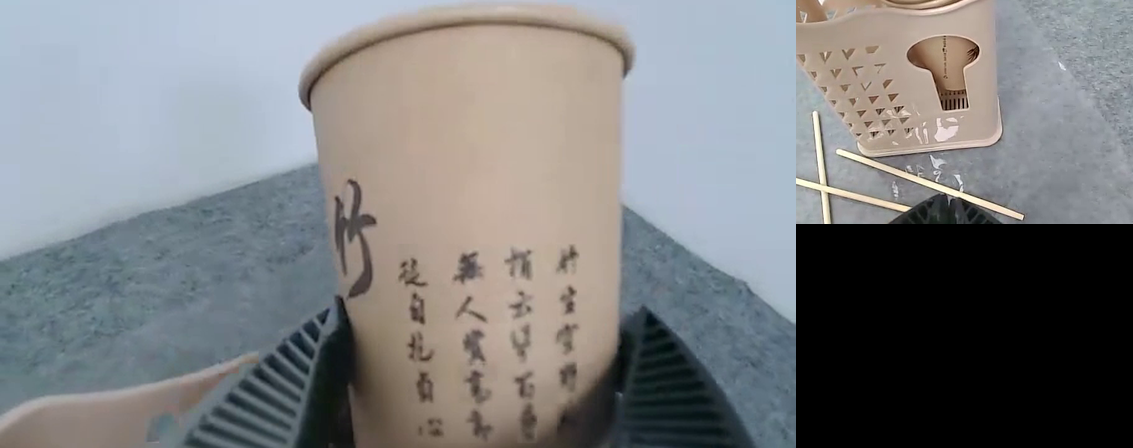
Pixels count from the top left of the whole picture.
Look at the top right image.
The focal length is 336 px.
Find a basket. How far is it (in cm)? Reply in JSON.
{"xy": [908, 122], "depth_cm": 28.8}
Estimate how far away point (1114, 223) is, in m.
0.277
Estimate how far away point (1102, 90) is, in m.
0.351
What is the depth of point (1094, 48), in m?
0.384
